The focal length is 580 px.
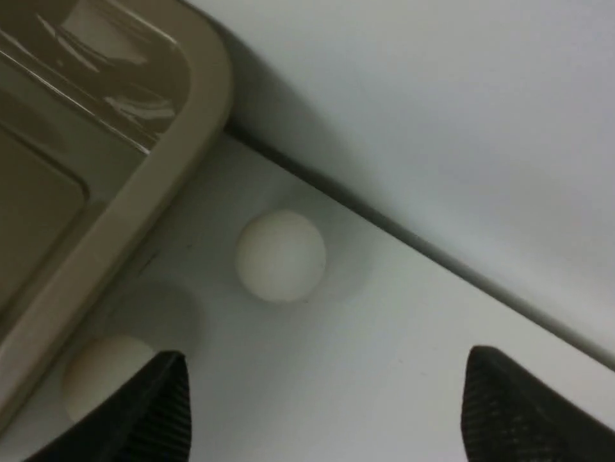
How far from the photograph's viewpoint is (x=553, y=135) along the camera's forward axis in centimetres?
15.3

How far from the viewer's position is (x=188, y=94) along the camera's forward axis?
19.9cm

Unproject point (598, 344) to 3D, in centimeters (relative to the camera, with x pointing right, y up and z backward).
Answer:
(13.4, -5.3, -26.9)

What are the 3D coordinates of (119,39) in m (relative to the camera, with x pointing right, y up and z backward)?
(-0.071, 0.072, -0.222)

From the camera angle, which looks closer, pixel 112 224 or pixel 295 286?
pixel 112 224

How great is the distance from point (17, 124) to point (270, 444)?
0.200 meters

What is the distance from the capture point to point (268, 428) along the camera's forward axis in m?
0.254

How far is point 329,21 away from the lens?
166 millimetres

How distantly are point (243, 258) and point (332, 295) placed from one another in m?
0.052

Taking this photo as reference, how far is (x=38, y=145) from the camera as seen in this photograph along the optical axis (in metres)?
0.291

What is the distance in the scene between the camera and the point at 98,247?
18.4cm

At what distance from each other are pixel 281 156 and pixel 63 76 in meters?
0.118

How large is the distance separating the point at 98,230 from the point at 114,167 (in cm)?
11.1

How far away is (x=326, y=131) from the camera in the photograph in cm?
23.4

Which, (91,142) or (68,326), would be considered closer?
(68,326)

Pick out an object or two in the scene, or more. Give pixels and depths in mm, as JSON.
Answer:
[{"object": "table", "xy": [414, 317], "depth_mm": 267}, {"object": "ball", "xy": [280, 255], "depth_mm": 237}]

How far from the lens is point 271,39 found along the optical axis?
194mm

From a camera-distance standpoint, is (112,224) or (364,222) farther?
(364,222)
